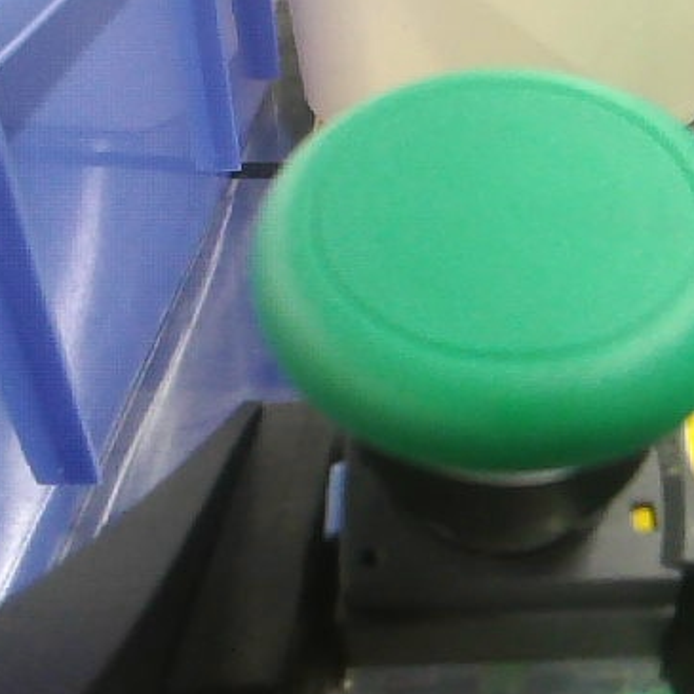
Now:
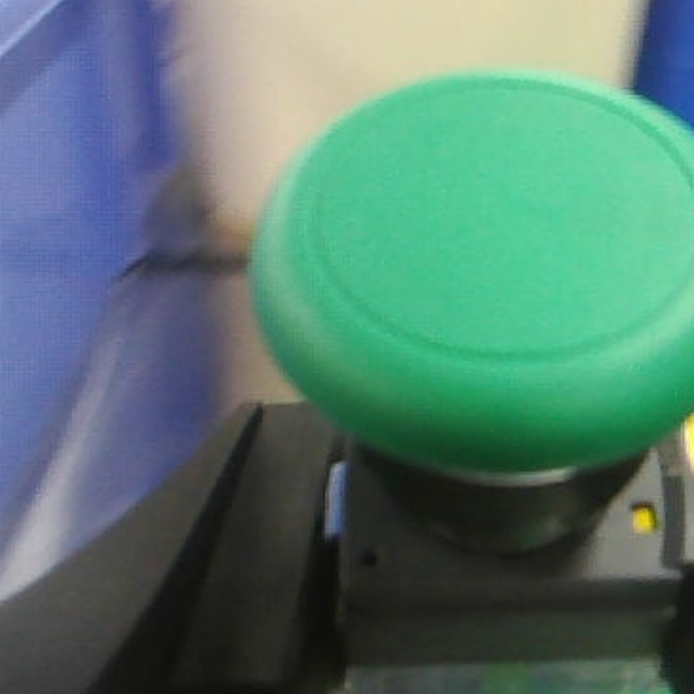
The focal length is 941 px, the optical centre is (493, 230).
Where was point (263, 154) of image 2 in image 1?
[362, 65]
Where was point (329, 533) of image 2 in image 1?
on the gripper
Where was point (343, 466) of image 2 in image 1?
on the gripper
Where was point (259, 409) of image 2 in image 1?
on the gripper
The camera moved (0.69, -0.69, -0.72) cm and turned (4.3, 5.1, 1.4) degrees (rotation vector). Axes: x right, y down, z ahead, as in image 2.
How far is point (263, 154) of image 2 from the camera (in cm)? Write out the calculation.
Same point in image 1: (362, 65)
Lens distortion: small
Without the rotation = (362, 65) rotated by (-4.3, -5.1, -1.4) degrees = (274, 139)
Parallax in y = 139 − 154 = -15 px
Pixels from centre = 139 − 230 = -91 px
Depth = (focal length × move down − pixels from centre × move ahead) ÷ parallax = (941 × (-0.69) − (-91) × (-0.72)) ÷ (-15) = (-649.29 − 65.52) ÷ (-15) = -714.81 ÷ (-15) = 47.7 cm
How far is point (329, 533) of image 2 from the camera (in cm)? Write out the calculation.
Same point in image 1: it moves with the camera, so can't triangulate
Estimated depth ≈ 9.2 cm
